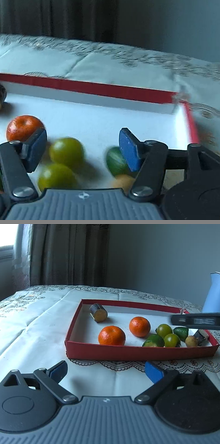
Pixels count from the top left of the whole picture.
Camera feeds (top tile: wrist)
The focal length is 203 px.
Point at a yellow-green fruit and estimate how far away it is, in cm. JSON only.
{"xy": [67, 150], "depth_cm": 18.6}
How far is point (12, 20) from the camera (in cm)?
77.8
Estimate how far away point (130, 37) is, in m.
1.20
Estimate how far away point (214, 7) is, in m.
0.79
